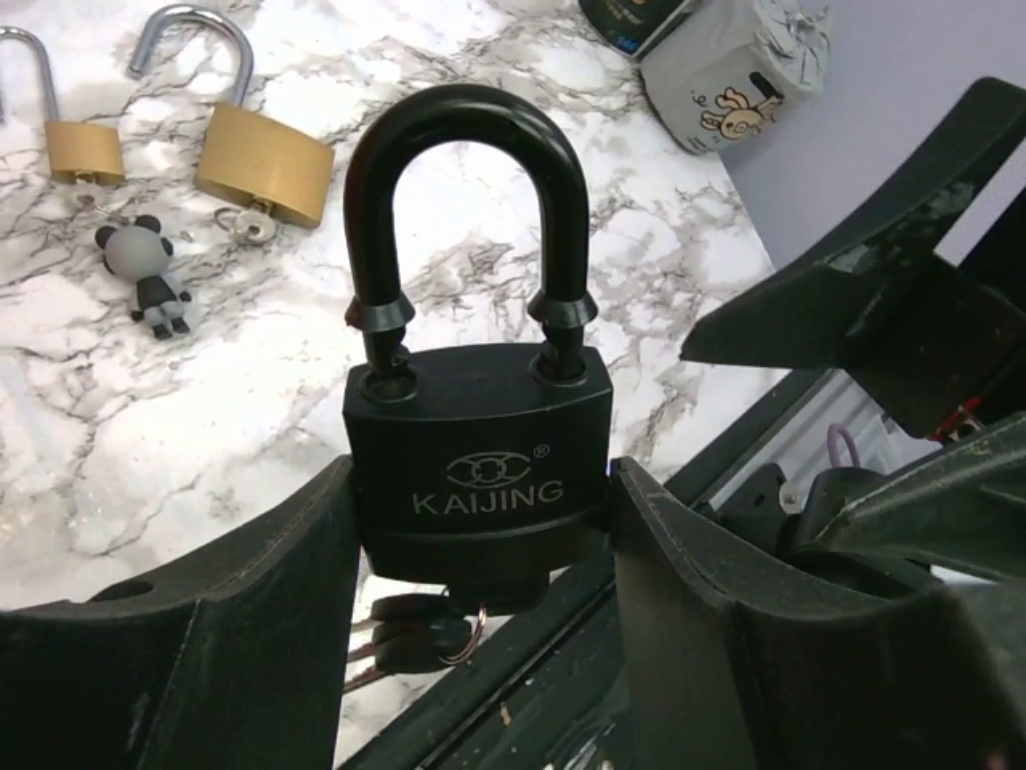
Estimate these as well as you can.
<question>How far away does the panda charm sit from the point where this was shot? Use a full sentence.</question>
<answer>The camera is separated from the panda charm by 11.5 inches.</answer>
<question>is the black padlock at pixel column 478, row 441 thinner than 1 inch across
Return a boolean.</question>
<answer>False</answer>
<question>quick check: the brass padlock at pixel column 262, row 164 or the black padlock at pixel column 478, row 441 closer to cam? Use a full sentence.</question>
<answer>Looking at the brass padlock at pixel column 262, row 164 and the black padlock at pixel column 478, row 441, the camera sits closer to the black padlock.</answer>
